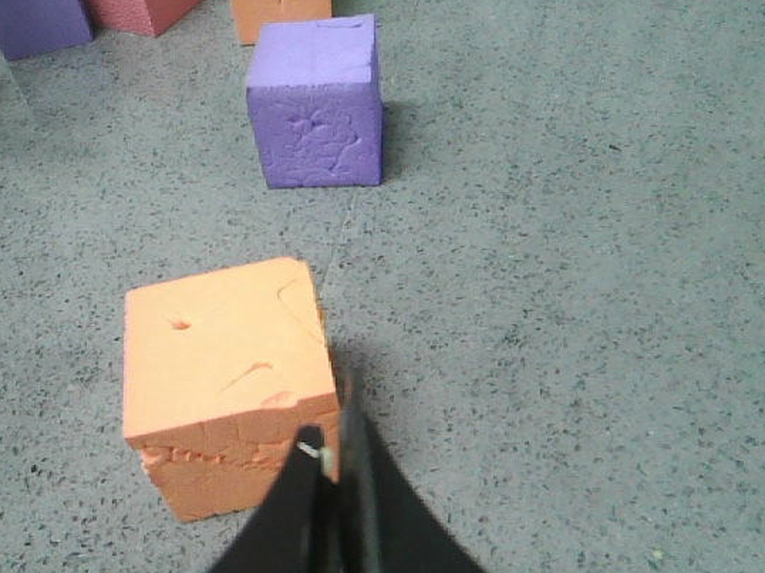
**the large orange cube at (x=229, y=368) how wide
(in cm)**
6.2

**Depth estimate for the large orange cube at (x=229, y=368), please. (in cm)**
21.4

